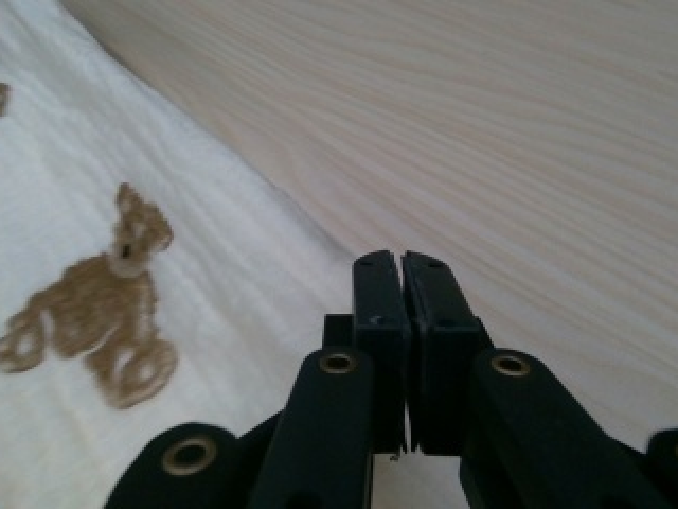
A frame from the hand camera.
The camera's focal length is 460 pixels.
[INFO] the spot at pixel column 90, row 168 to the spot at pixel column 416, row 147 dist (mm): 151
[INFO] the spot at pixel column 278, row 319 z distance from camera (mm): 165
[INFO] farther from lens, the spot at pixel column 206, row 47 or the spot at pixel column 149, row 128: spot at pixel column 206, row 47
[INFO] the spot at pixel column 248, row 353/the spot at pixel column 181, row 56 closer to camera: spot at pixel column 248, row 353
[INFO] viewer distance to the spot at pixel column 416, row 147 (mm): 211
